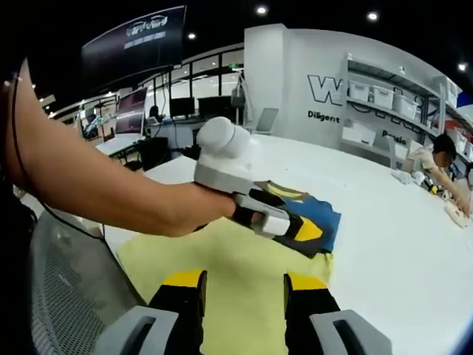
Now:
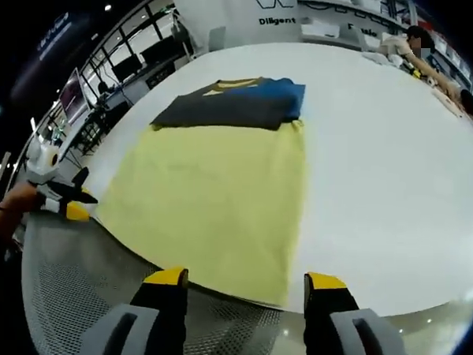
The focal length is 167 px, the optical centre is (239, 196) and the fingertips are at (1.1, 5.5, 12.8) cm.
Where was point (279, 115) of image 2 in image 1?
[316, 245]
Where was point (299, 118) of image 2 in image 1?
[331, 252]
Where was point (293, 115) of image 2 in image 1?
[327, 248]
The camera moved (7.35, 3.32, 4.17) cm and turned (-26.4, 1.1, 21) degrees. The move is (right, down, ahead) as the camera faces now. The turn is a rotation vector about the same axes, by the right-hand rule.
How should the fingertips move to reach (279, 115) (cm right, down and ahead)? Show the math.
Match in image 1: (316, 245)
Lens distortion: too large to triangulate
Depth ≈ 23.8 cm
Right of the camera ≈ 6.3 cm
Down from the camera ≈ -12.9 cm
From the fingertips = (right, down, depth) - fingertips = (6.3, -12.9, 23.8) - (1.1, 5.5, 12.8) = (5.2, -18.4, 11.0) cm
Would the fingertips close on that exact spot? no
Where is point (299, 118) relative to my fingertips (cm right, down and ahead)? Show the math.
Match in image 1: (331, 252)
Lens distortion: too large to triangulate
Depth ≈ 22.1 cm
Right of the camera ≈ 9.0 cm
Down from the camera ≈ -11.8 cm
From the fingertips = (right, down, depth) - fingertips = (9.0, -11.8, 22.1) - (1.1, 5.5, 12.8) = (7.9, -17.3, 9.3) cm
Would the fingertips close on that exact spot? no
